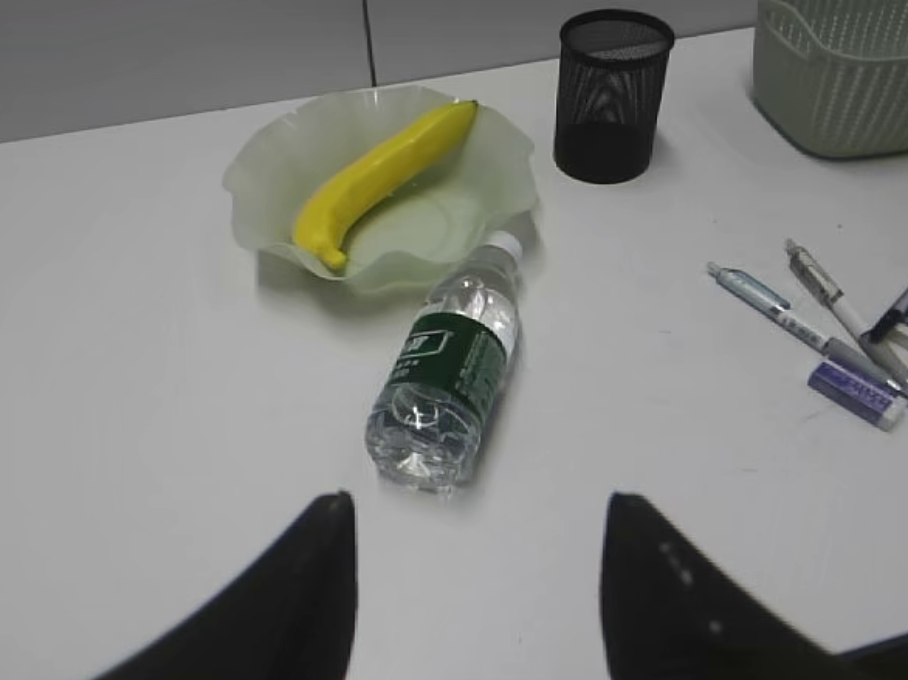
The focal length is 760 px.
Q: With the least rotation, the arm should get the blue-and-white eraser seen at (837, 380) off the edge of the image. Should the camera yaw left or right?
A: left
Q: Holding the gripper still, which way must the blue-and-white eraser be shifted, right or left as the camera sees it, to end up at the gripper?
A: left
